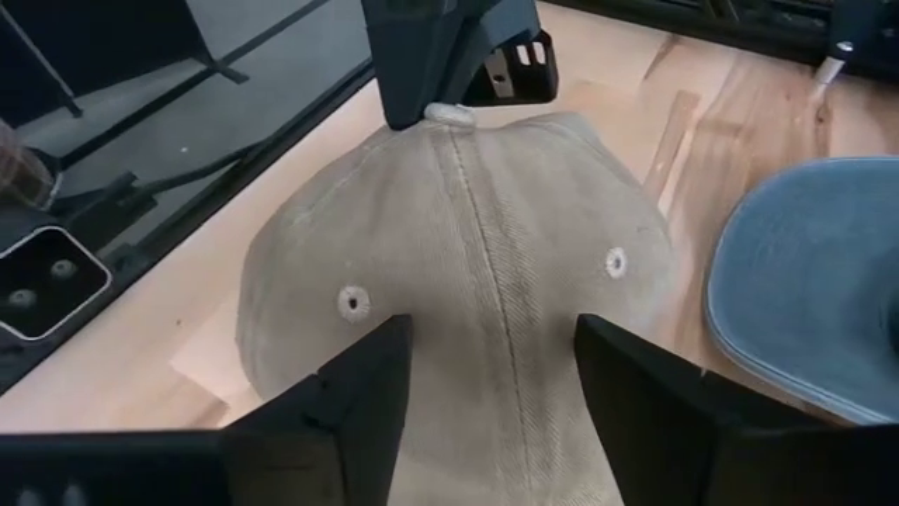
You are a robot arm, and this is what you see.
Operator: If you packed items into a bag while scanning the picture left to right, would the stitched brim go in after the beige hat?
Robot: Yes
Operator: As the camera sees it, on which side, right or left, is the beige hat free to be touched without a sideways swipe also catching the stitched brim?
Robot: Left
